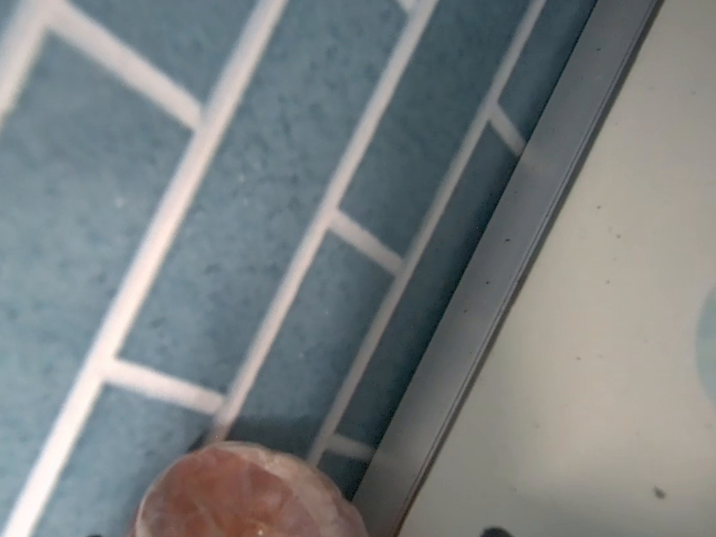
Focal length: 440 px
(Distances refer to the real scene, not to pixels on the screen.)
Q1. distance between the spot at (135, 47) and the spot at (279, 413)? Reply in plain English.
A1. It comes to 0.102 m.

Q2. Work out whether the spot at (50, 483) or the spot at (309, 371) is the more distant one. Reply in plain English.
A2. Farther: the spot at (309, 371)

Q3. Find out if the spot at (295, 272) is farther than 0.2 m from the camera
(yes/no)
A3. no

Q4. Quick one: the spot at (279, 413) nearer the lens than the spot at (464, 289)? (yes/no)
A4. yes

Q5. Measure the straight-line distance from the spot at (295, 272) to the spot at (50, 483). Reply in plain English.
A5. Around 0.084 m.

Q6. Where along the depth axis is the spot at (322, 117), counting from the camera? Reply in plain English.
A6. Depth: 0.127 m.

